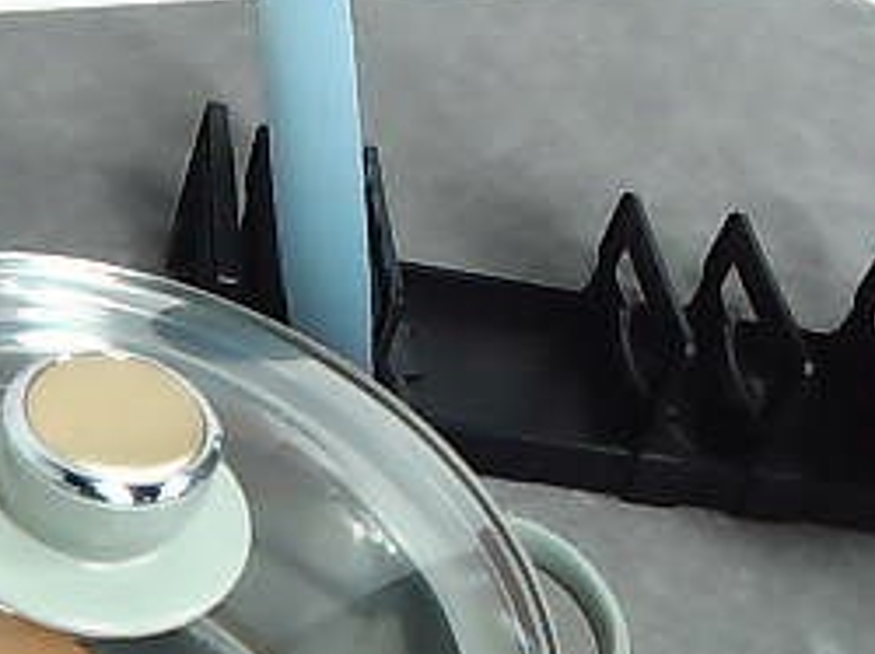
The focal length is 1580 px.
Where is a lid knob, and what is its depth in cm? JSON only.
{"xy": [89, 501], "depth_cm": 31.6}
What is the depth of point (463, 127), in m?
0.85
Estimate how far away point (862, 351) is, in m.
0.72
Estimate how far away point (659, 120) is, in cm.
90.9
